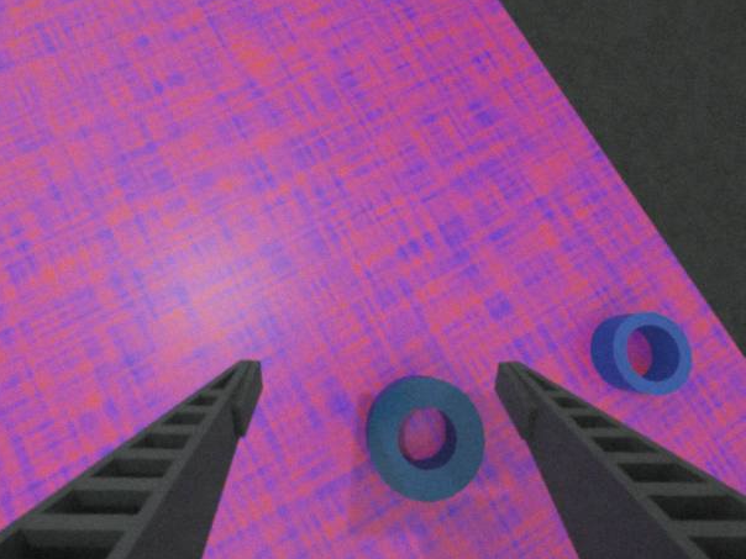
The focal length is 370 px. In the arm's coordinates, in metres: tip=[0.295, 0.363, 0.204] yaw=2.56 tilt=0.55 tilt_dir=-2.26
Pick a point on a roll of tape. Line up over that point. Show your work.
Roll of tape: pixel (451, 455)
Going straight down, the gripper lands at: (352, 361)
Offset right in the image: about 0.051 m
Offset up in the image: about -0.049 m
Image right, in the arm's axes = (cos(yaw), sin(yaw)) = (cos(2.56), sin(2.56)) = (-0.836, 0.549)
Image up, in the arm's axes = (-sin(yaw), cos(yaw)) = (-0.549, -0.836)
Move = offset right * image right + offset up * image up = 0.051 * (-0.836, 0.549) + (-0.049) * (-0.549, -0.836) = (-0.016, 0.069) m
Target = tip + move = (0.295, 0.363) + (-0.016, 0.069) = (0.279, 0.432) m
Distance to move = sqrt((-0.016)^2 + 0.069^2) = 0.071 m
Lined up before moving (within 0.02 m)? 0.071 >= 0.02, so no
